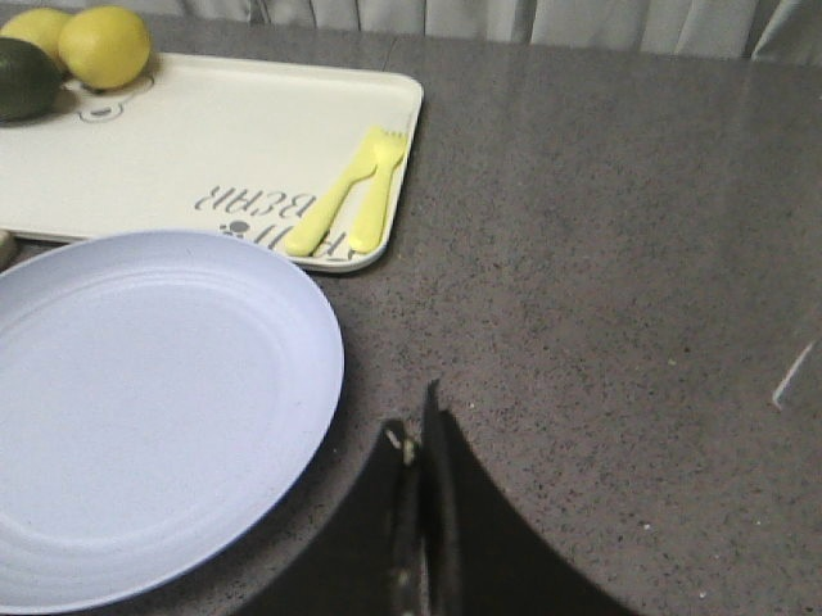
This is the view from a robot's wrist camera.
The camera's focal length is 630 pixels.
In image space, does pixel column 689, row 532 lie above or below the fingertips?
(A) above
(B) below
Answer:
B
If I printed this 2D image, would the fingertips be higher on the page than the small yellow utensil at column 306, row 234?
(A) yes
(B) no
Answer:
B
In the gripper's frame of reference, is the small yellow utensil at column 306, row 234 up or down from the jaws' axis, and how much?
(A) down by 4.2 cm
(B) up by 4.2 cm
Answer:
A
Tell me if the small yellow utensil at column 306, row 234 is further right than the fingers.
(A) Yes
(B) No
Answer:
B
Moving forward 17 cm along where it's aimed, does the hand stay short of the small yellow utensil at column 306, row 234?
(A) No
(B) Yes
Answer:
B
